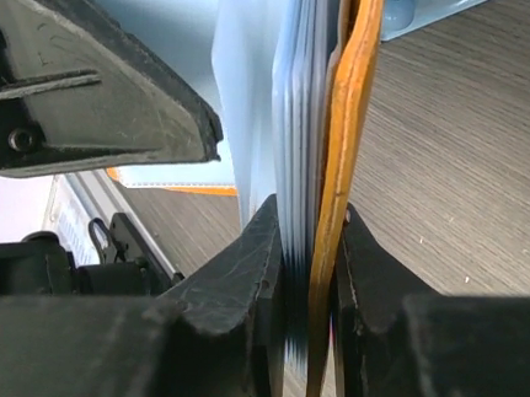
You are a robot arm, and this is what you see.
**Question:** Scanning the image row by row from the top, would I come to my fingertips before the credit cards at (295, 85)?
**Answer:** no

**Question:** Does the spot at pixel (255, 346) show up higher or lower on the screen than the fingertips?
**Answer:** lower

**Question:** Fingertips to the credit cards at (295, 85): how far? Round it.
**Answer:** 3 in

